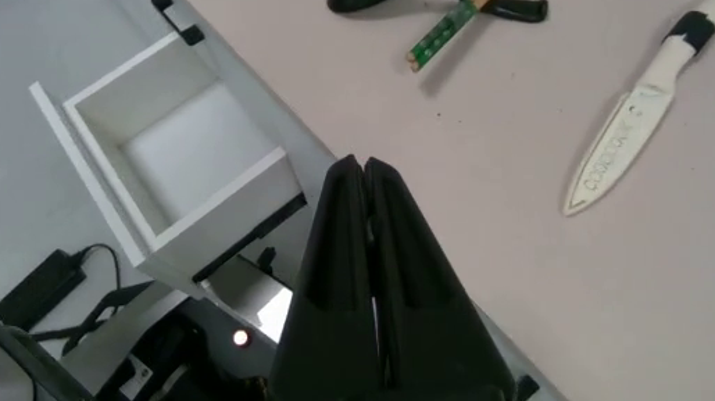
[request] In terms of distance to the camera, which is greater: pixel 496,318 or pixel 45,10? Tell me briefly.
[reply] Of pixel 496,318 and pixel 45,10, the camera is farther from pixel 45,10.
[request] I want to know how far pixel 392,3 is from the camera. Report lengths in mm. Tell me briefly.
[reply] From the viewpoint of this photo, pixel 392,3 is 365 mm away.
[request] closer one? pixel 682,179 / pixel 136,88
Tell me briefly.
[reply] Of pixel 682,179 and pixel 136,88, the one in front from the camera's view is pixel 682,179.
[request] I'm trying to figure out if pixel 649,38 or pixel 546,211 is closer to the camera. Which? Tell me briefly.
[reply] Between pixel 649,38 and pixel 546,211, the lens is nearest to pixel 546,211.
